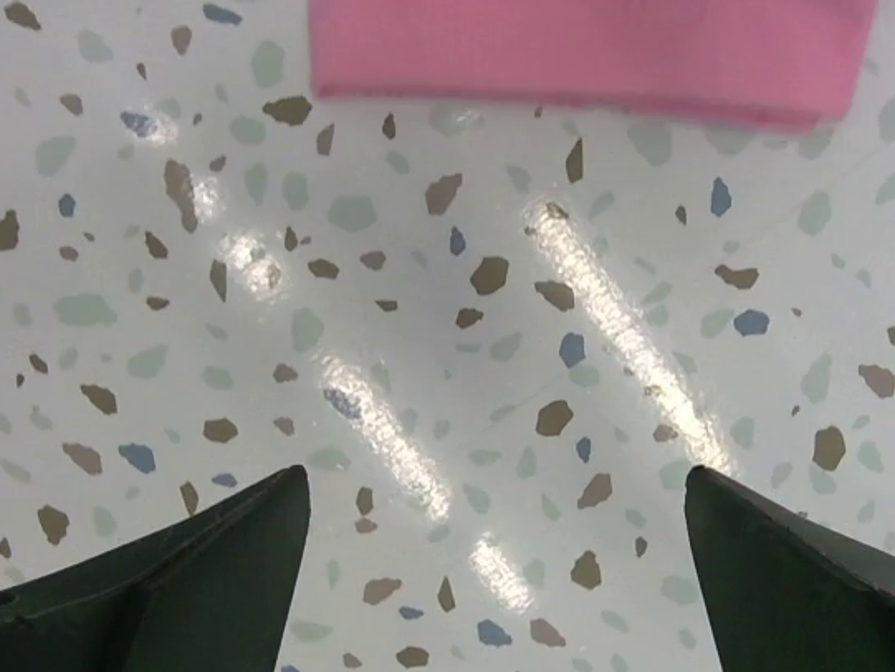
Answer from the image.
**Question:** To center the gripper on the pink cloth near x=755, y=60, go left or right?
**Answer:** right

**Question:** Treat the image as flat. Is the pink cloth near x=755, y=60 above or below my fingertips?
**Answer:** above

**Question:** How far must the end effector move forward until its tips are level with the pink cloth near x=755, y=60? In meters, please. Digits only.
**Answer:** 0.200

